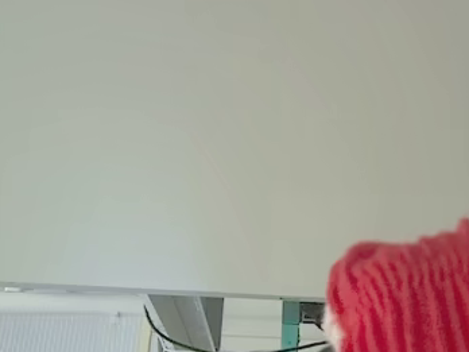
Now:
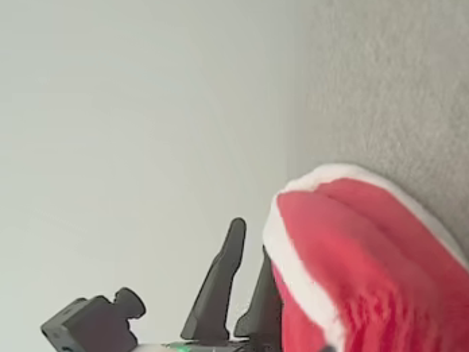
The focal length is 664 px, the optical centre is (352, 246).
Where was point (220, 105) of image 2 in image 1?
[450, 11]
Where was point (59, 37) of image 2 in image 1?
out of view
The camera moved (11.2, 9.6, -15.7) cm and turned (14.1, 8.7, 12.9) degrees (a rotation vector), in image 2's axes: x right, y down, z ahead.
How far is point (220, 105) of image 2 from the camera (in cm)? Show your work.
Same point in image 1: (450, 11)
Lens distortion: small
Corrected for the turn = (450, 11) rotated by (-14.1, -8.7, -12.9) degrees = (312, 179)
Disparity in x = 312 - 220 = 92 px
Pixels from centre = 312 - 352 = -40 px
Depth = (focal length * move right - pixels from centre * move ahead) / disparity = (664 * 11.2 - (-40) * (-15.7)) / 92 = (7436.8 - 628) / 92 = 6808.8 / 92 = 74.0 cm
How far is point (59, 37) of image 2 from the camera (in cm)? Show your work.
Same point in image 1: out of view, so can't triangulate
Estimated depth: about 62.2 cm
